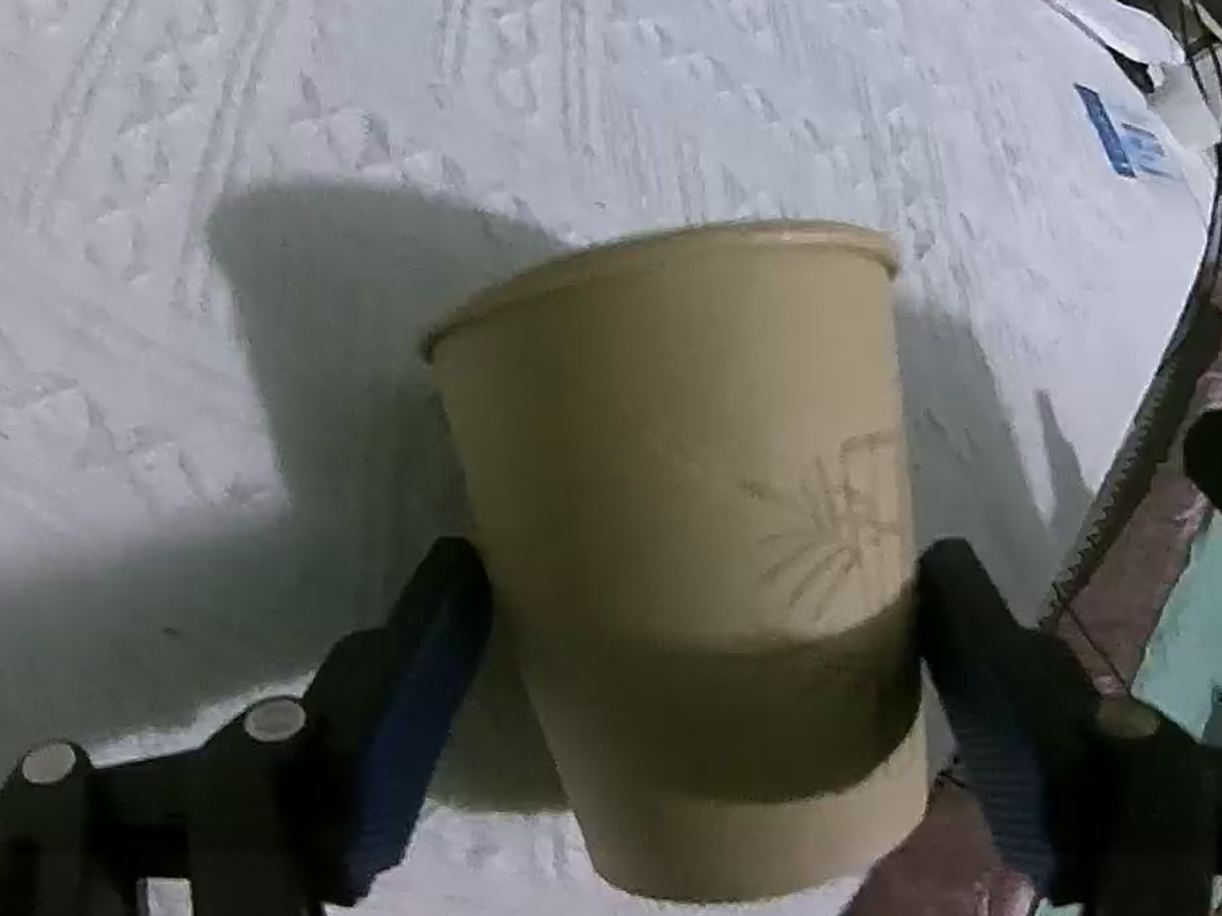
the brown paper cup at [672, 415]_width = 5.7cm
